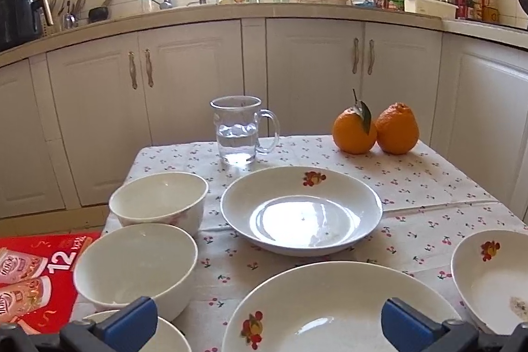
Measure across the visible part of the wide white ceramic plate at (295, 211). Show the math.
Actual size ~ 17.9 cm
Edges: (221, 211), (382, 211)
Apparent size = 382 - 221 = 161 px
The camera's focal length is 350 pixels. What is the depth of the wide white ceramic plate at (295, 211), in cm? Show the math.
Distance from the camera = focal length * actual size / apparent size = 350 * 17.9 / 161 = 38.9 cm
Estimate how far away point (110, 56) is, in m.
1.050
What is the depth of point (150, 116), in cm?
120.5
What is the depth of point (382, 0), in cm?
140.8
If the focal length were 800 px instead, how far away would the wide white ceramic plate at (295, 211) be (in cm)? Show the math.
Distance from the camera = focal length * actual size / apparent size = 800 * 17.9 / 161 = 88.9 cm
